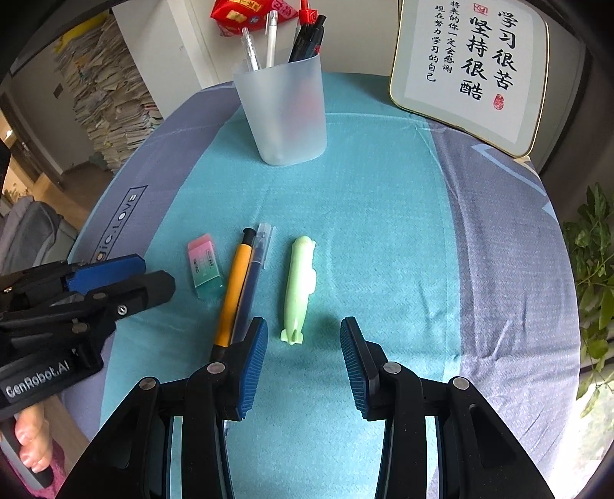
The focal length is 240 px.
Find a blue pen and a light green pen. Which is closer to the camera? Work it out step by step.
Blue pen: at (263, 236), depth ~ 16.2 cm
Light green pen: at (301, 276), depth ~ 14.1 cm
Depths: 14.1 < 16.2
Closer to the camera: light green pen
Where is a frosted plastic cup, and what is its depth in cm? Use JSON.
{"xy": [282, 99], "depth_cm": 14.4}
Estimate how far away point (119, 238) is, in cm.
19.4
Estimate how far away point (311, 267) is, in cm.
15.1
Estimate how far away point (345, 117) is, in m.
0.229
